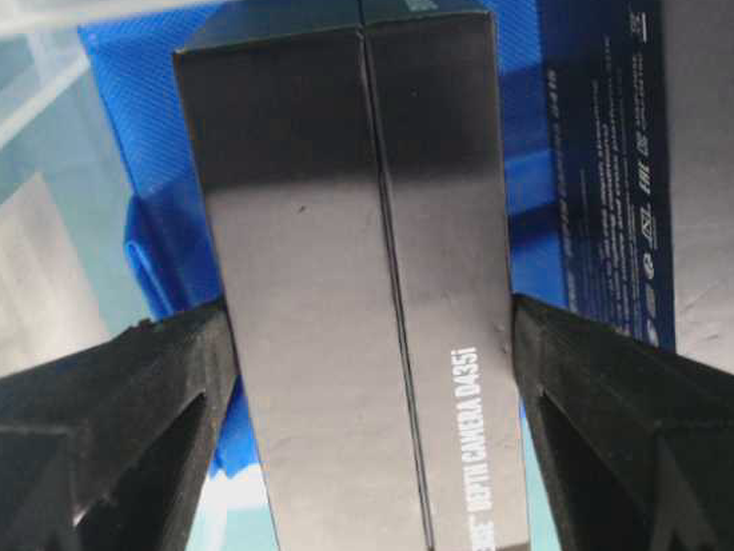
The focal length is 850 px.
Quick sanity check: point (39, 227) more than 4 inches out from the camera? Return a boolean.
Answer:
True
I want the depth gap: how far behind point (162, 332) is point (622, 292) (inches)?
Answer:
2.1 inches
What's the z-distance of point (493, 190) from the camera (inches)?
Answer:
5.5 inches
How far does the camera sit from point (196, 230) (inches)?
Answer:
8.8 inches
